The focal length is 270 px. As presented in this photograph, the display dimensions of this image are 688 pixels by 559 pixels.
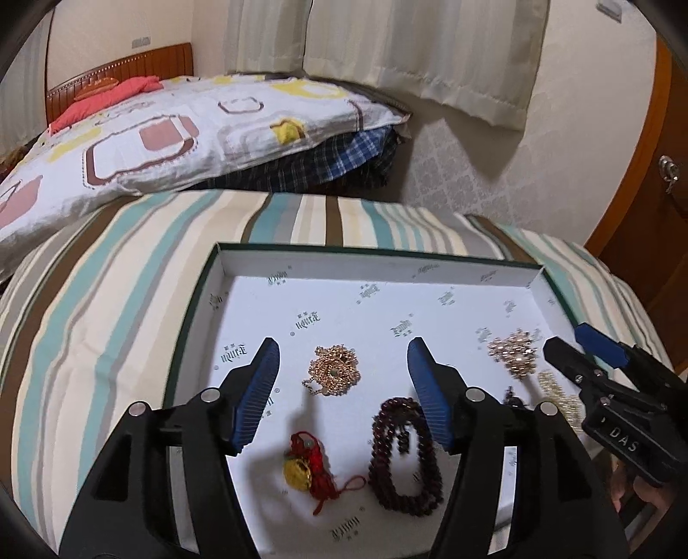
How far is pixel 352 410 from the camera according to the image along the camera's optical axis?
15.2 cm

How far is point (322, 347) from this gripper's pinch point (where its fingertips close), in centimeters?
5.3

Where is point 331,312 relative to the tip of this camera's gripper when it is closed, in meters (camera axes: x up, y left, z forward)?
(0.008, 0.010, 0.071)

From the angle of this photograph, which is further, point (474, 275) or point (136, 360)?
point (474, 275)

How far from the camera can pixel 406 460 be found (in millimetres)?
131

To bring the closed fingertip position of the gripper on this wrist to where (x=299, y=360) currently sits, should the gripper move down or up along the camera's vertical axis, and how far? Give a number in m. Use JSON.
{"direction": "down", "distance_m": 0.021}

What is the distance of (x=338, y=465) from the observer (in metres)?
0.126

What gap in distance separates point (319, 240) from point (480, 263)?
6.15 inches

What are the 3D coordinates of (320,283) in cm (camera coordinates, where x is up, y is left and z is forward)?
(-0.5, 2.0, 22.0)

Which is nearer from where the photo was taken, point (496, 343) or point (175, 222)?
point (496, 343)

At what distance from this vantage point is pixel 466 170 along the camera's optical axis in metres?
0.749

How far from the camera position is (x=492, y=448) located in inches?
1.93

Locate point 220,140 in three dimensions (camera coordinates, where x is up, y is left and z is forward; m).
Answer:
(0.284, 0.255, 0.452)

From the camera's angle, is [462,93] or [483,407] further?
[462,93]

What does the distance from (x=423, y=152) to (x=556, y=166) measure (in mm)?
458

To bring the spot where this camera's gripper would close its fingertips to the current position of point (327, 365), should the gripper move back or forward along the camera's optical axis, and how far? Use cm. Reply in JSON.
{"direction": "forward", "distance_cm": 3.9}

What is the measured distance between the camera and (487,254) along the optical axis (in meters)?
0.275

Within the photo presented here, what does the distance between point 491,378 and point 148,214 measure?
41.1cm

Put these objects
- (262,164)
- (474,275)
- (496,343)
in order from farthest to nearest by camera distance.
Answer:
(262,164) → (474,275) → (496,343)

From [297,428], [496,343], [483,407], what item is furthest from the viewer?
[496,343]

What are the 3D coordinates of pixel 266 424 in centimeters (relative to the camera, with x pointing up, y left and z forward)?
(-8.9, 4.7, 13.7)

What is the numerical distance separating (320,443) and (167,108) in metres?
0.842

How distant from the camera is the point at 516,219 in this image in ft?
2.325

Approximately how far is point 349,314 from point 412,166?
841 millimetres

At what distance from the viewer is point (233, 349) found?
0.549 feet

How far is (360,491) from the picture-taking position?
0.114 m

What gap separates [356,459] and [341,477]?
15 mm
